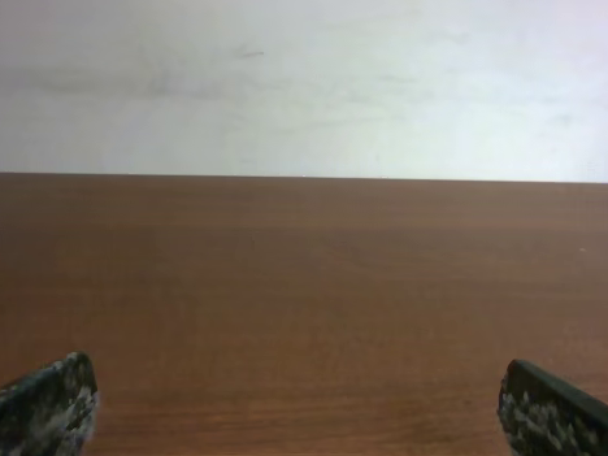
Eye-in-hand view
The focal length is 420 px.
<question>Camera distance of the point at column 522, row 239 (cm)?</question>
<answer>It's roughly 49.2 cm from the lens.</answer>
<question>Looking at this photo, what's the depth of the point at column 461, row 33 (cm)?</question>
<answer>Roughly 54.1 cm from the viewpoint.</answer>
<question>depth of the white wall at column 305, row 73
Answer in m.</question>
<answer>Close to 0.561 m.</answer>
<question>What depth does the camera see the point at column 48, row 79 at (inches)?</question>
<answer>Roughly 21.8 in from the viewpoint.</answer>
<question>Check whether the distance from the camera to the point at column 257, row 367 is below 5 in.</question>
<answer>No</answer>
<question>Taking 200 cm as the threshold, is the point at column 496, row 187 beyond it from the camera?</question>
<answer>No</answer>
